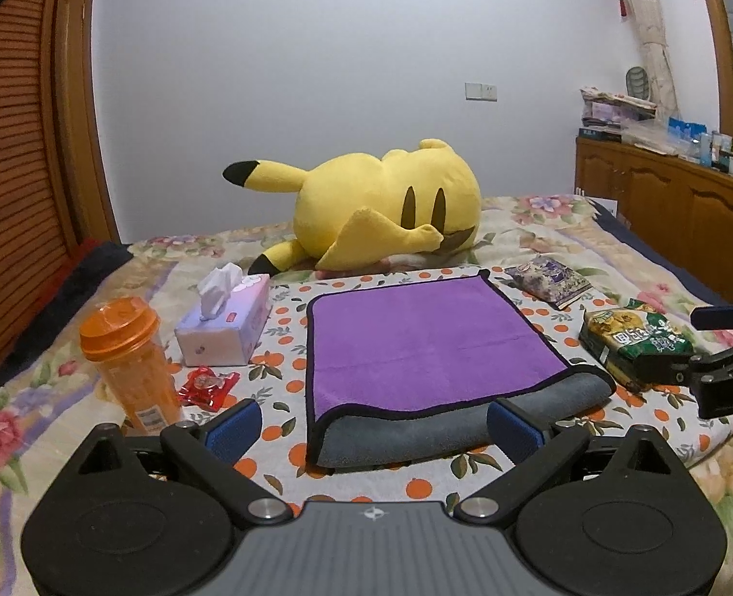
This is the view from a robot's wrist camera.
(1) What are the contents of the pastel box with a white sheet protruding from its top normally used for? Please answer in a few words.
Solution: Wiping the face or hands
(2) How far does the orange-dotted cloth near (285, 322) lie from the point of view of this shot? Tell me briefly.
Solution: The orange-dotted cloth near (285, 322) sits 505 millimeters from the camera.
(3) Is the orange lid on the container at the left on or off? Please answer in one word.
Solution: On
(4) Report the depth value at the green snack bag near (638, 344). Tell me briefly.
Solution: The green snack bag near (638, 344) appears at a camera distance of 325 millimeters.
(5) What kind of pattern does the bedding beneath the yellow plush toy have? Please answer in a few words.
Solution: A floral pattern
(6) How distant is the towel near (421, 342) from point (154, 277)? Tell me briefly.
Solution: Measured point to point, point (154, 277) and the towel near (421, 342) are 607 millimeters apart.
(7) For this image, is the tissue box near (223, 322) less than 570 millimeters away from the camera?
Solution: Yes
